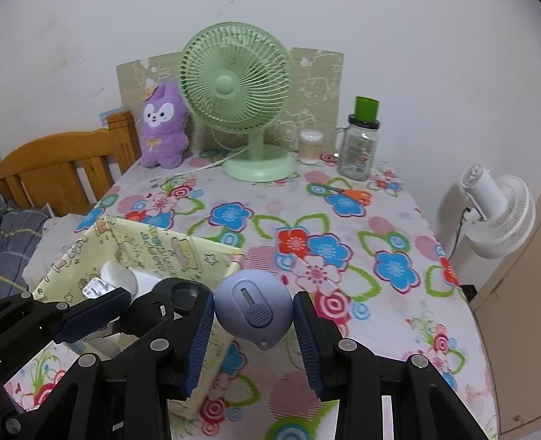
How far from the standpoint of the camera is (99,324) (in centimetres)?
10.8

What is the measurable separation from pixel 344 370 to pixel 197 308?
6.5cm

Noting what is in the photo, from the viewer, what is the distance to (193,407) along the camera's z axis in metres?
0.164

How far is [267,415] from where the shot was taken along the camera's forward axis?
184 millimetres

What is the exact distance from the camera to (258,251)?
0.359 metres

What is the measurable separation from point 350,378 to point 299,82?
2.031ft

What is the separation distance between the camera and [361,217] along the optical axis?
431 mm

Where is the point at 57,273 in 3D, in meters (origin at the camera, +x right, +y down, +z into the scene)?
(-0.235, 0.055, 0.191)

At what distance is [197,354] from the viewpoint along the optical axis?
0.077 m

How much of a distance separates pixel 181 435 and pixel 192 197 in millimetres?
405

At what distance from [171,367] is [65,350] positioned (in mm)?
293

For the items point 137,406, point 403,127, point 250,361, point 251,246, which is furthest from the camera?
point 403,127

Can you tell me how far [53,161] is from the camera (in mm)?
605

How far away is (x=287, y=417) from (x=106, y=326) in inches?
7.31

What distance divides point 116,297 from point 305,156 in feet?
1.759

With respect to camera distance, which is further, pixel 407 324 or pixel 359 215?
pixel 359 215

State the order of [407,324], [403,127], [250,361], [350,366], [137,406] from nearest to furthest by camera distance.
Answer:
[137,406]
[350,366]
[250,361]
[407,324]
[403,127]

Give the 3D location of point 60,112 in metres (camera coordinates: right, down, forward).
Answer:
(-0.686, -0.380, 0.539)

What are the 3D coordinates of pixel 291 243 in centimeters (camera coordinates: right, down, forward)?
(3.3, 3.5, 37.4)

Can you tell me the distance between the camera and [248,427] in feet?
0.566

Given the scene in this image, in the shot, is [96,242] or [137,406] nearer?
[137,406]

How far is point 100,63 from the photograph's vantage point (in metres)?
0.469

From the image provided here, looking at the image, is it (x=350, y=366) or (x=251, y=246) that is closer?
(x=350, y=366)
